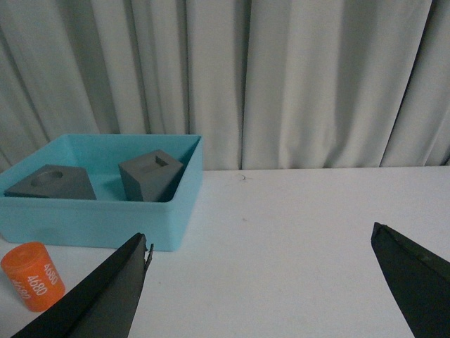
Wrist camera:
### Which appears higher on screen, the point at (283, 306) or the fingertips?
the fingertips

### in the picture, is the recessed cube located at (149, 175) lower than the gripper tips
no

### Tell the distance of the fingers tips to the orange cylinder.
34.2cm

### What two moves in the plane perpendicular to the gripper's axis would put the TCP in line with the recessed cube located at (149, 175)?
left: 14.0cm; down: 17.7cm

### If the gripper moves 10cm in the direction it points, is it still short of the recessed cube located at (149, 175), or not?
yes

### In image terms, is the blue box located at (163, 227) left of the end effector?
yes

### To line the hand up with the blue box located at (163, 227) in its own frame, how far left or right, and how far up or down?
left: 9.9cm; down: 20.4cm

